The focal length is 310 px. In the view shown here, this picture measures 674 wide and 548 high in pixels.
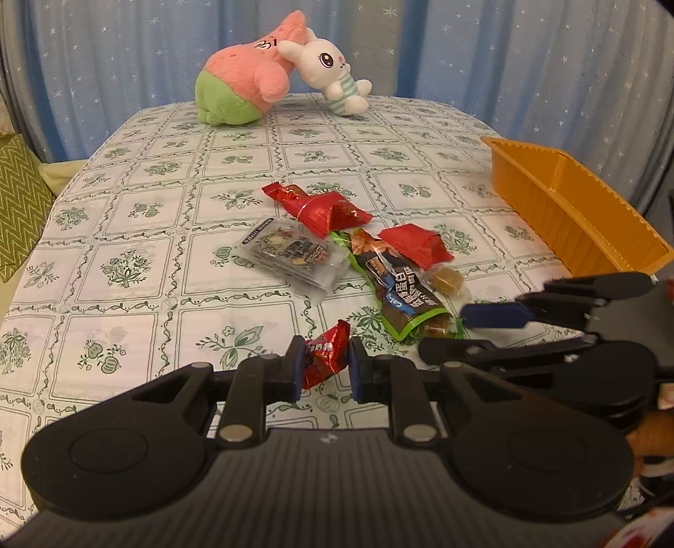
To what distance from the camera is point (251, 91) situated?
0.396 metres

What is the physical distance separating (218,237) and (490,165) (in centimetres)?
41.0

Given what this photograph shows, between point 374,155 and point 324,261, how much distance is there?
231mm

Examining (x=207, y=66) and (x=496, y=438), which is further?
(x=207, y=66)

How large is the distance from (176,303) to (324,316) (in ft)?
0.355

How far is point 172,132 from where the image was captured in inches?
17.35

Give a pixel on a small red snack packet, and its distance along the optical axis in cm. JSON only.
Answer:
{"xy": [324, 358], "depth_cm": 13.4}

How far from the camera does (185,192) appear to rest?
1.016 ft

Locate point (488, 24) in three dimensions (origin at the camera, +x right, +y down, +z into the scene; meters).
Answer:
(0.444, -0.671, 0.591)

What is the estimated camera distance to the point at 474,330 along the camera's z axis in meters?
0.214

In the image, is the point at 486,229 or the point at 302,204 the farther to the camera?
the point at 486,229

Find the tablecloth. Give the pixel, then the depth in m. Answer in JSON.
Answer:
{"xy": [126, 236], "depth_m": 0.255}

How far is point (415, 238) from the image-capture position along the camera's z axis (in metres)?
0.239

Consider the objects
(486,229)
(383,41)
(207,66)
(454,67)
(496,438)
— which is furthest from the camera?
(454,67)

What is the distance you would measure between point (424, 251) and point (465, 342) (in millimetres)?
86

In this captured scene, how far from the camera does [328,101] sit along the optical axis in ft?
1.653

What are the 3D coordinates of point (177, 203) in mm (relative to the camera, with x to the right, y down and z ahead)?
(-157, -66, 296)

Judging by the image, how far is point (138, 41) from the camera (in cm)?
59.3

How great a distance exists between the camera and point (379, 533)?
0.116 feet
